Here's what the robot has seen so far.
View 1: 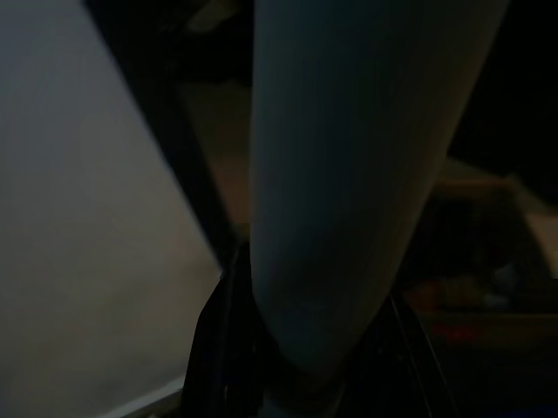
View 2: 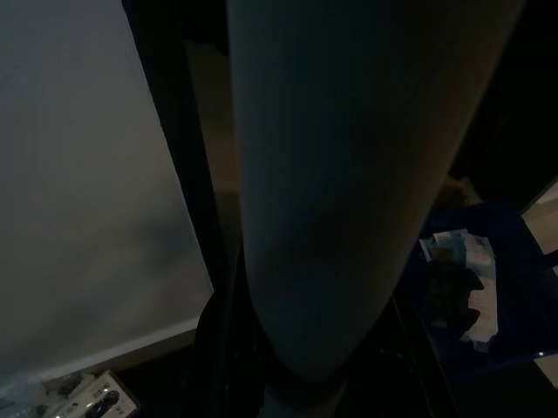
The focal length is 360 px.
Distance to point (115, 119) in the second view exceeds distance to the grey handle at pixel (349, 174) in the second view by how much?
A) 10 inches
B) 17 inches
A) 10 inches
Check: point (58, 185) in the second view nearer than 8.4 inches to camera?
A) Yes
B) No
B) No
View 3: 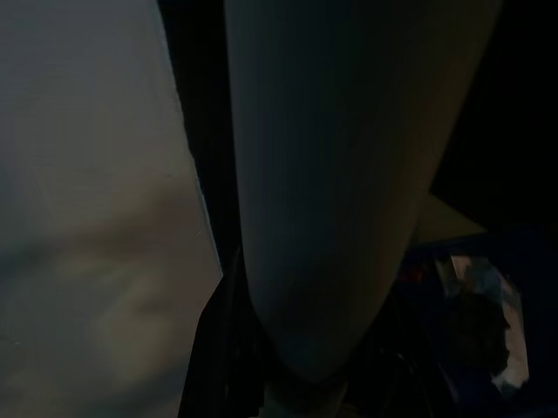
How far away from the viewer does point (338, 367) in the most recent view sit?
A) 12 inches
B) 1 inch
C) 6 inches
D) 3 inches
D) 3 inches
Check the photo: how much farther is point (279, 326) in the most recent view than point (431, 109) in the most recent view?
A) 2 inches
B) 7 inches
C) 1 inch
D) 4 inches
C) 1 inch
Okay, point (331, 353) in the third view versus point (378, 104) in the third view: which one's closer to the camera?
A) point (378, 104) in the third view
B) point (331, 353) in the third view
A) point (378, 104) in the third view
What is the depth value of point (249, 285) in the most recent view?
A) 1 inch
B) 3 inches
B) 3 inches
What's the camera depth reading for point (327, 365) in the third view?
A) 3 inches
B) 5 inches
A) 3 inches
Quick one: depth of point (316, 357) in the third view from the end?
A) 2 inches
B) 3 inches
B) 3 inches
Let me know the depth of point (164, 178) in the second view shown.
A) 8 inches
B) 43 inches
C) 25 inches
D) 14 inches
D) 14 inches
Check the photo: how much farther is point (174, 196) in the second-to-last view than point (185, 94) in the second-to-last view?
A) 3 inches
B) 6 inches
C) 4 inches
C) 4 inches
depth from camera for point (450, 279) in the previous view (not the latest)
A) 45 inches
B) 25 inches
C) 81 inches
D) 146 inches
B) 25 inches
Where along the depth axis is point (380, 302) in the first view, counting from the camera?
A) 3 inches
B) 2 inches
A) 3 inches
